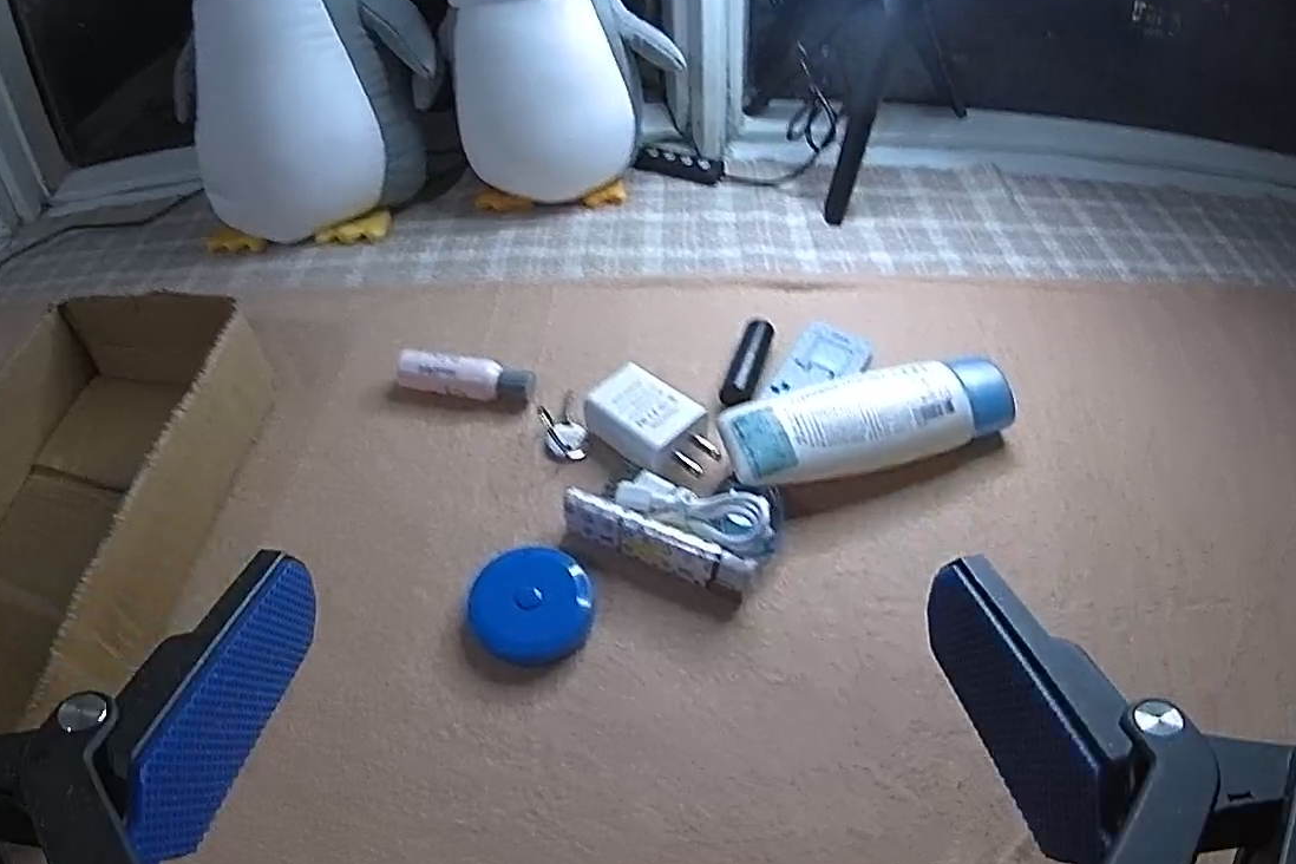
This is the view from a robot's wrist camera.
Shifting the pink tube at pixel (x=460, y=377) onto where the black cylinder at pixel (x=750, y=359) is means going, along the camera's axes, 144 mm right, 9 mm up and 1 mm back.
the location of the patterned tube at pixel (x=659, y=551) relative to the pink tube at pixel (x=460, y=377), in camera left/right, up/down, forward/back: 95 mm right, 66 mm down and 78 mm back
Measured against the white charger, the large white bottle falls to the right in the image.
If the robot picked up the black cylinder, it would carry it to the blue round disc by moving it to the left in the frame.
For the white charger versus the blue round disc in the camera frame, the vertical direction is up.
